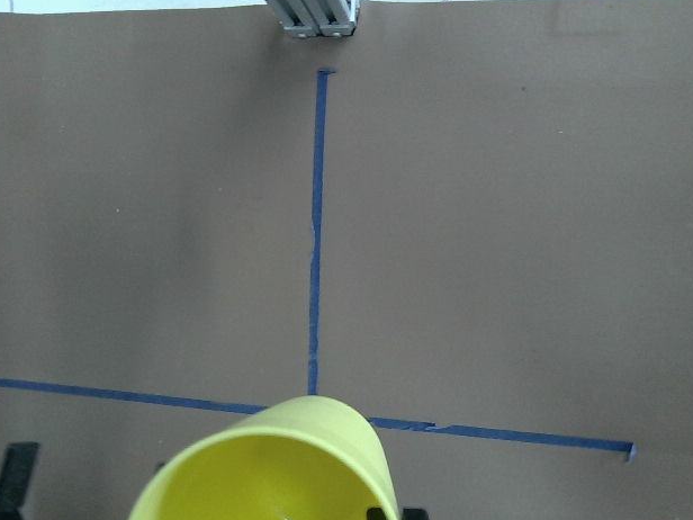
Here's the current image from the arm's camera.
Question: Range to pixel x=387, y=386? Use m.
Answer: The camera is 0.516 m from pixel x=387, y=386.

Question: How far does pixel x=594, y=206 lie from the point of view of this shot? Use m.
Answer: It's roughly 0.469 m from the lens.

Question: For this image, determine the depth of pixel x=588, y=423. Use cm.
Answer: That's 48.5 cm.

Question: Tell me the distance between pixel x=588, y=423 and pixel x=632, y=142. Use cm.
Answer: Just about 26.0 cm.

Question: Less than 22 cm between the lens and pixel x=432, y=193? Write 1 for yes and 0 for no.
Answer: 0

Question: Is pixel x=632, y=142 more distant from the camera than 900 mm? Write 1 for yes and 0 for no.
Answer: 0

